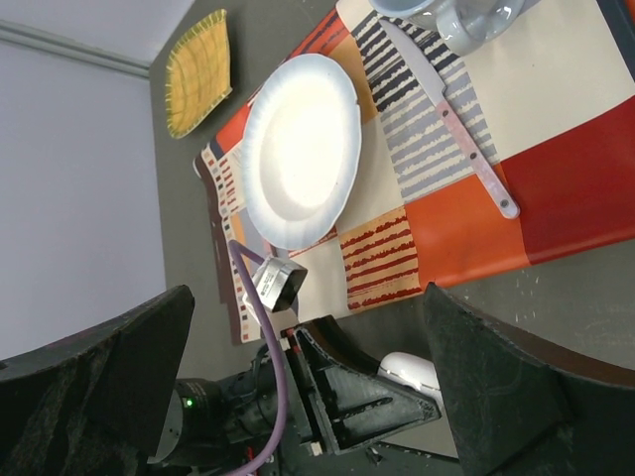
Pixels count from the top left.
Query: Which is closer to where the photo was taken from, the spot at pixel (x=272, y=215) or the spot at pixel (x=405, y=105)?
A: the spot at pixel (x=272, y=215)
B: the spot at pixel (x=405, y=105)
Result: B: the spot at pixel (x=405, y=105)
Query: What's the z-distance of the spot at pixel (x=325, y=33) from the camera?
A: 138.4 centimetres
B: 76.0 centimetres
C: 41.8 centimetres
Result: C: 41.8 centimetres
Query: From where this photo was taken, how far away is the spot at pixel (x=513, y=170)?
A: 28.8 centimetres
B: 41.7 centimetres
Result: A: 28.8 centimetres
Query: Does the camera see the spot at pixel (x=103, y=111) at a greater distance than the spot at pixel (x=379, y=236)?
A: Yes
B: No
Result: A: Yes
